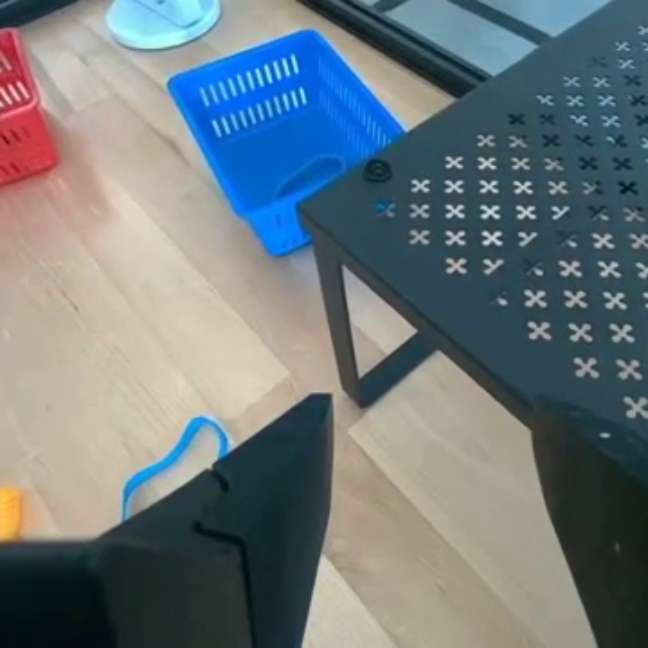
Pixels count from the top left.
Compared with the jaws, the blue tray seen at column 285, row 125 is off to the left.
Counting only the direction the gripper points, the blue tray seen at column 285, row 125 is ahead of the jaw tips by 0.376 m.
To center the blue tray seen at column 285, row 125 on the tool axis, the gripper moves 0.089 m to the left and 0.039 m up.
